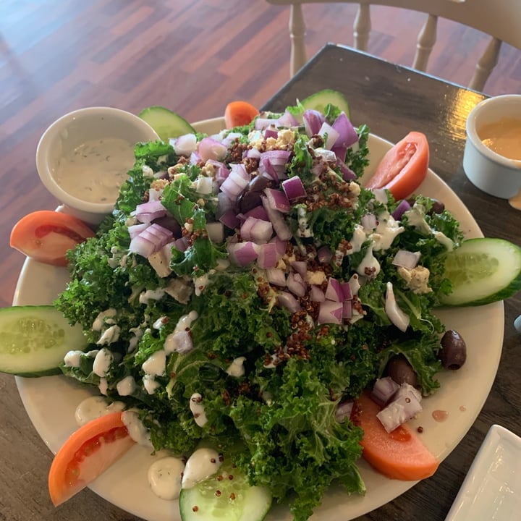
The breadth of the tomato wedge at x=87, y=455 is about 1 inch.
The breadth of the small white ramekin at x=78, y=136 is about 3 inches.
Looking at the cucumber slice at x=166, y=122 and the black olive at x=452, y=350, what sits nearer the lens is the black olive.
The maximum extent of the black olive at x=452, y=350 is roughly 1 inch.
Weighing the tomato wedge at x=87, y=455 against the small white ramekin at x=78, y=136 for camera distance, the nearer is the tomato wedge.
